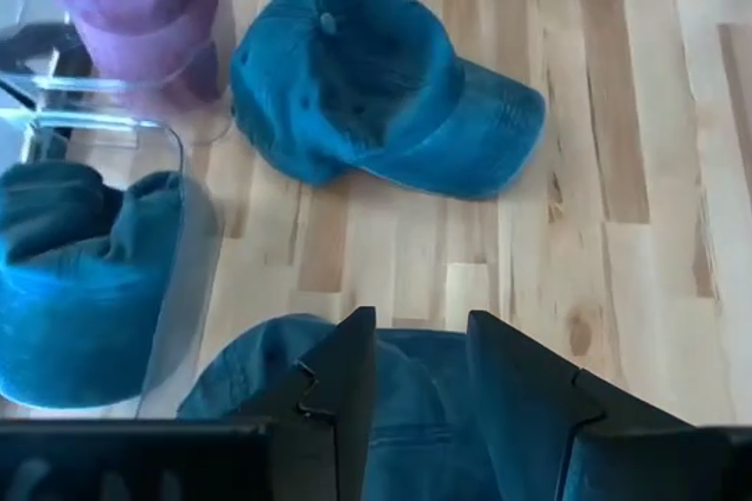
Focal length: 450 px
* **the blue hat seen at (361, 96) ahead of fingertips along the gripper's pointing direction:** 28.7 centimeters
* **end effector approach distance the stitched brim seen at (465, 162):** 28.6 centimeters
* **the blue hat seen at (361, 96) lateral offset from the jaws:** left 3.5 centimeters
